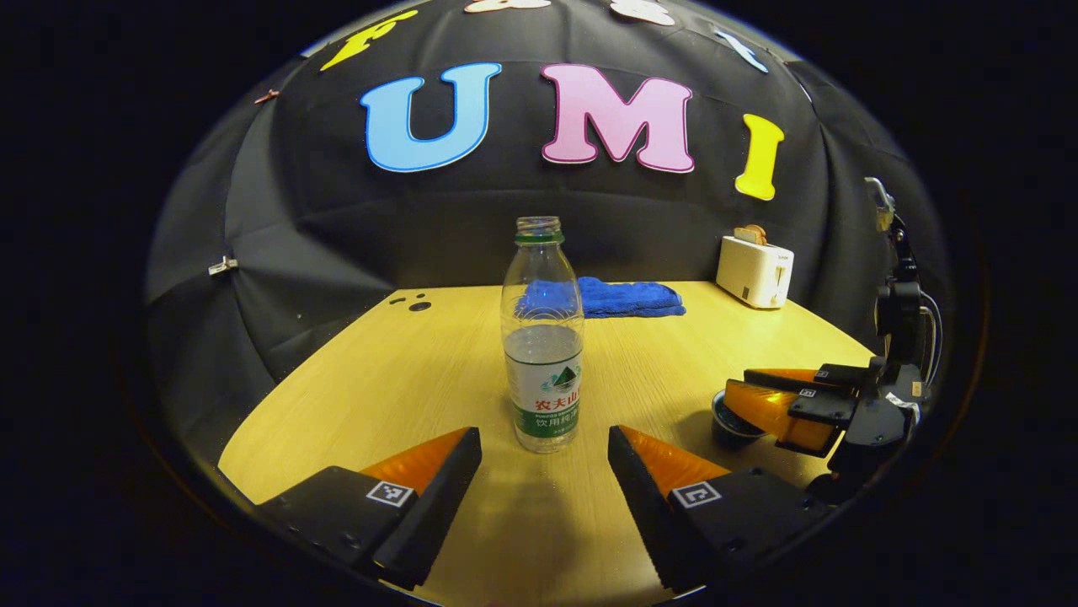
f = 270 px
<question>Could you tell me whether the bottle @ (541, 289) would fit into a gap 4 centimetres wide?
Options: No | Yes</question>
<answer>No</answer>
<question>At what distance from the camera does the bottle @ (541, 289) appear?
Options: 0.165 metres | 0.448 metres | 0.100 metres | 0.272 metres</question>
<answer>0.165 metres</answer>
